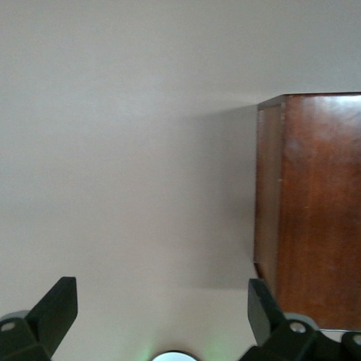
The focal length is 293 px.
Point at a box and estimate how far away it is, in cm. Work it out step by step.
Position in the image: (347, 211)
Edge pixels: (336, 93), (336, 328)
Span in the image = 328 - 93 = 235 px
Real span ≈ 33.6 cm
Depth = focal length * real span / span in the image = 293 * 33.6 / 235 = 41.9 cm
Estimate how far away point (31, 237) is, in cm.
68.3
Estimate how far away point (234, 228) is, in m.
0.632
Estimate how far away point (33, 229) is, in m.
0.678
